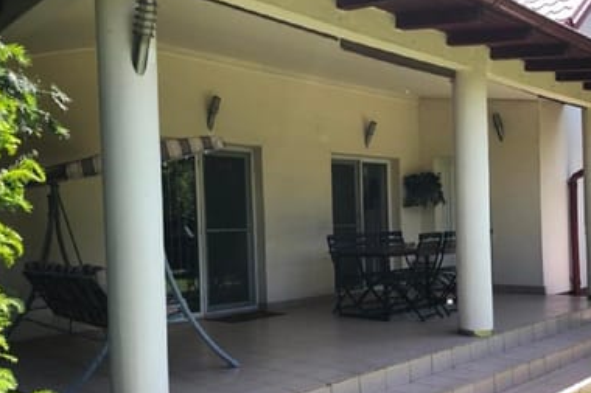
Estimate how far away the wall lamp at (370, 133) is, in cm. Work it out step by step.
Edge pixels: (373, 119), (366, 147)
Real size ≈ 39.1 cm
Size in pixels = √((373 − 366)² + (147 − 119)²) = 29 px
Focal length ≈ 620 px
Distance = focal length × real size / size in pixels = 620 × 39.1 / 29 = 835.9 cm
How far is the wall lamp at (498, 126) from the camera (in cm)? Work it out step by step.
Edge pixels: (495, 112), (502, 141)
Real size ≈ 40.7 cm
Size in pixels = √((502 − 495)² + (141 − 112)²) = 30 px
Distance = focal length × real size / size in pixels = 620 × 40.7 / 30 = 841.1 cm
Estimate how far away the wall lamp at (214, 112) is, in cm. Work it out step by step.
Edge pixels: (216, 94), (207, 129)
Real size ≈ 38.1 cm
Size in pixels = √((216 − 207)² + (129 − 94)²) = 36 px
Distance = focal length × real size / size in pixels = 620 × 38.1 / 36 = 656.2 cm
